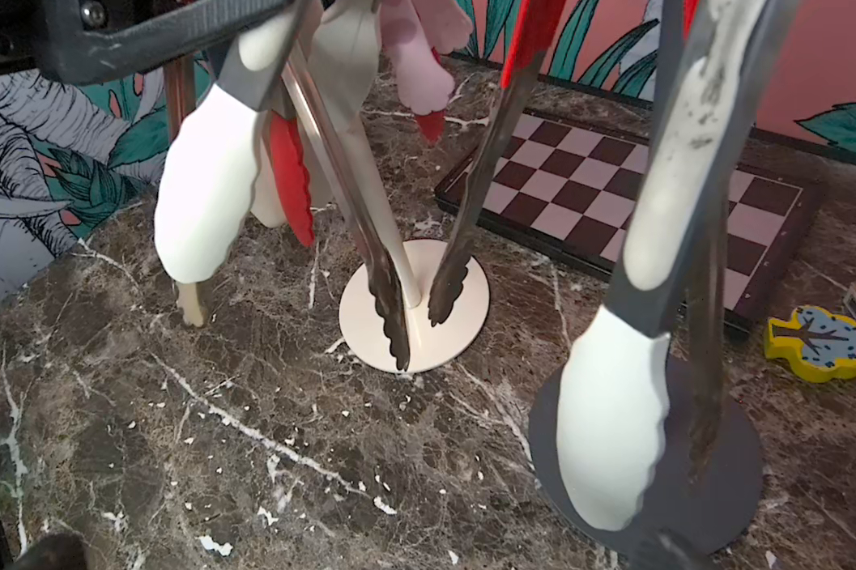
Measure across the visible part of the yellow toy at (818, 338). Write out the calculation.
Real size ≈ 5.0 cm
Edges: (804, 379), (829, 312)
Apparent size = √((829 - 804)² + (379 - 312)²) = 72 px
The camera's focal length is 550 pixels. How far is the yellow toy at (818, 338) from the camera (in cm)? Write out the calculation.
Distance from the camera = focal length × real size / apparent size = 550 × 5.0 / 72 = 38.2 cm
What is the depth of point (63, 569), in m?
0.089
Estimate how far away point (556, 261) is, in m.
0.490
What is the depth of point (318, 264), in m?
0.577
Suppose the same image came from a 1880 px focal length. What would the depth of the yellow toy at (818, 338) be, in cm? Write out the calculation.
Distance from the camera = focal length × real size / apparent size = 1880 × 5.0 / 72 = 130.6 cm
